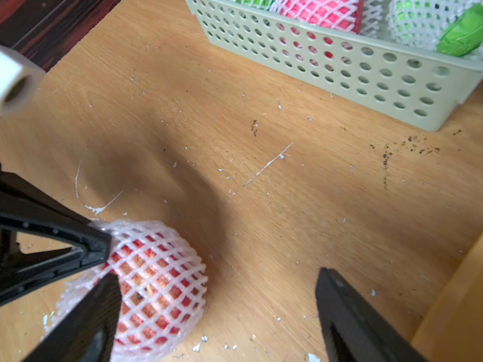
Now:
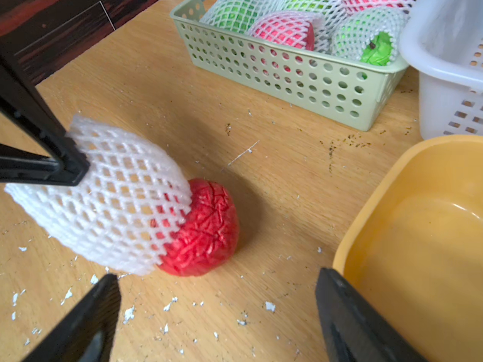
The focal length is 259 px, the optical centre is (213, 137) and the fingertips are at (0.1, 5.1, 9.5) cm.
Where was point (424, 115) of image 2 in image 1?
out of view
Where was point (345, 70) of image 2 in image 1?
[416, 63]
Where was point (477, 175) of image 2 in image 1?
out of view
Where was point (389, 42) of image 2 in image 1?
out of view
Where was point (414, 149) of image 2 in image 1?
out of view
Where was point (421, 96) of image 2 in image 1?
out of view
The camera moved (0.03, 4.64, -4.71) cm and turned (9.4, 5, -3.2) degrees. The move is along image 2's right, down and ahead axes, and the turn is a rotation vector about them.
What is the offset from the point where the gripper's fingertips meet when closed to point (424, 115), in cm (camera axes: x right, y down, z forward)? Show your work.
Match in image 1: out of view, so can't triangulate
Depth by eye ≈ 21.5 cm
Right of the camera = (x − centre x) × depth / focal length = (424 − 213) × 21.5 / 259 = 17.5 cm
Down from the camera = (y − centre y) × depth / focal length = (115 − 137) × 21.5 / 259 = -1.8 cm
From the fingertips = (right, down, depth) − fingertips = (17.5, -1.8, 21.5) − (0.1, 5.1, 9.5) = (17.4, -6.9, 12.0) cm
Between the fingers? no
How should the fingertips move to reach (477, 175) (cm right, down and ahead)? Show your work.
Match in image 1: out of view, so can't triangulate
Depth by eye ≈ 17.9 cm
Right of the camera = (x − centre x) × depth / focal length = (477 − 213) × 17.9 / 259 = 18.2 cm
Down from the camera = (y − centre y) × depth / focal length = (175 − 137) × 17.9 / 259 = 2.6 cm
From the fingertips = (right, down, depth) − fingertips = (18.2, 2.6, 17.9) − (0.1, 5.1, 9.5) = (18.1, -2.5, 8.4) cm
Between the fingers? no
